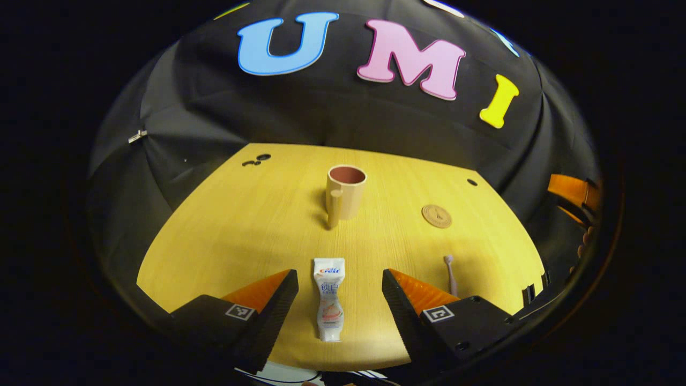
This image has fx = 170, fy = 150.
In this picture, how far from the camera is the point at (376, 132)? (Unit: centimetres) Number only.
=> 55.8
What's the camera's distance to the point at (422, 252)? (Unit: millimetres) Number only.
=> 302
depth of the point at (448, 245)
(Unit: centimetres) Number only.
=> 31.6
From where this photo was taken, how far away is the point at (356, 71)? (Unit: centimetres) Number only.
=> 37.5
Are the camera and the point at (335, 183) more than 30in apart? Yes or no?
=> no
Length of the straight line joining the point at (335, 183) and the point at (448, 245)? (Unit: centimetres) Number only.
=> 29.0
